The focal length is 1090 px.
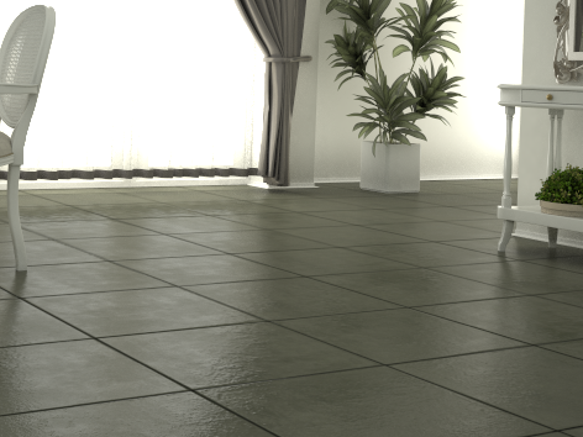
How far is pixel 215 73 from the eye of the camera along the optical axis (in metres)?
7.47

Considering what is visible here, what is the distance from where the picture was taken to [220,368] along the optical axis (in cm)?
300

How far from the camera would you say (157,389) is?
277 cm

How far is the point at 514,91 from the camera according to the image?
5227 millimetres

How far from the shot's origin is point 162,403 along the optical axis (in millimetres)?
2662

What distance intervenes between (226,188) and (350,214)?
1473 mm

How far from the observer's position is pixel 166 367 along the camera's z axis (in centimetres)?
298

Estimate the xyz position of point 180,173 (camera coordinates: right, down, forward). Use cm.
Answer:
(-75, -31, 742)

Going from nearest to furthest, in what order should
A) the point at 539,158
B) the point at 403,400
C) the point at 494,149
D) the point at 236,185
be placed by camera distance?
the point at 403,400
the point at 539,158
the point at 236,185
the point at 494,149

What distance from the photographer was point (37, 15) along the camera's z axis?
437cm

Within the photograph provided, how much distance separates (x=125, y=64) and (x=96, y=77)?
279 mm

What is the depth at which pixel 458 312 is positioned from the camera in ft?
12.7

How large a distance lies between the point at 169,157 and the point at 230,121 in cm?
53

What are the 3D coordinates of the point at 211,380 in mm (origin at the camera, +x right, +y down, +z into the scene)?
(-208, 414, 2875)

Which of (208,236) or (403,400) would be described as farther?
(208,236)

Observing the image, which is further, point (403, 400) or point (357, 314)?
point (357, 314)

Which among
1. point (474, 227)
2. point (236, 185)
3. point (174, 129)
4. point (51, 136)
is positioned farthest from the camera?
point (236, 185)

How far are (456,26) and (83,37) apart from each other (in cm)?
358

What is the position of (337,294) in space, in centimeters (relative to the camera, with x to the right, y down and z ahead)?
(17, 27, 411)

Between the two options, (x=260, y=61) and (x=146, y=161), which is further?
(x=260, y=61)

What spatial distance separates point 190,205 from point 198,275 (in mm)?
2365

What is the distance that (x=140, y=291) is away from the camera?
3970mm

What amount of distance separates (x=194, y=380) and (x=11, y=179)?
1685 mm
